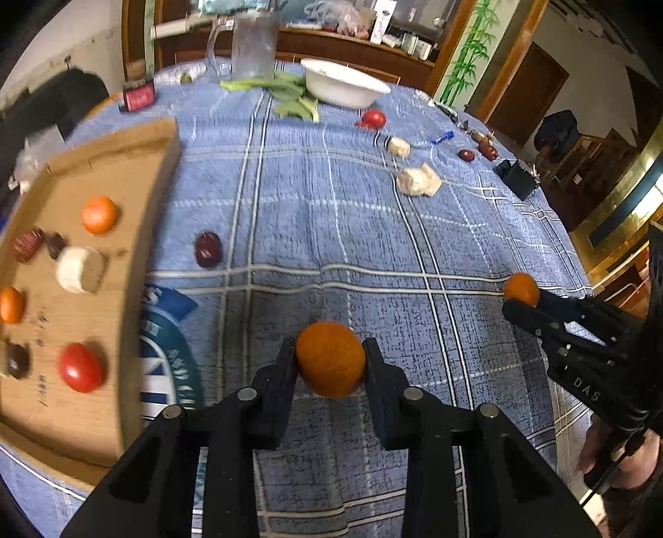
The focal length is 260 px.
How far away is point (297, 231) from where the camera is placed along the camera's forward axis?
191mm

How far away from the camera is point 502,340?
0.182 meters

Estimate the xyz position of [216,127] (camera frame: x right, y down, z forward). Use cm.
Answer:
(-13.6, -18.0, 24.2)

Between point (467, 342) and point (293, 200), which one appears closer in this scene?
point (467, 342)

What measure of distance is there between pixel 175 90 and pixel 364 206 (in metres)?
0.433

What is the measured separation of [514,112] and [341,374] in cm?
521.7

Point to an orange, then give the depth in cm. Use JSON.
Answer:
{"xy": [330, 359], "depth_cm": 9.9}

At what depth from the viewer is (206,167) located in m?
0.210

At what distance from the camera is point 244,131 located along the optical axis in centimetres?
25.1

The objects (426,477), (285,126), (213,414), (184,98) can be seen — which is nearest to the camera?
(426,477)

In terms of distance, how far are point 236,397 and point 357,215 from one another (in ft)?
0.586

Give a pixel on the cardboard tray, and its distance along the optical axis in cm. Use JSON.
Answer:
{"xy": [136, 199], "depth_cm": 17.3}

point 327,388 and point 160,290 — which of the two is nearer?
point 327,388

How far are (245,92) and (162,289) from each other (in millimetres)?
357

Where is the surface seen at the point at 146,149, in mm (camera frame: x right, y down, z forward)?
(-199, -141, 196)

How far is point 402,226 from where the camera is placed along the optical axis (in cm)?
22.2

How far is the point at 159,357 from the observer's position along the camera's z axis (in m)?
0.122

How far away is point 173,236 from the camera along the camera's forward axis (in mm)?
166

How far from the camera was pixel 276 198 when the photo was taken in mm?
204
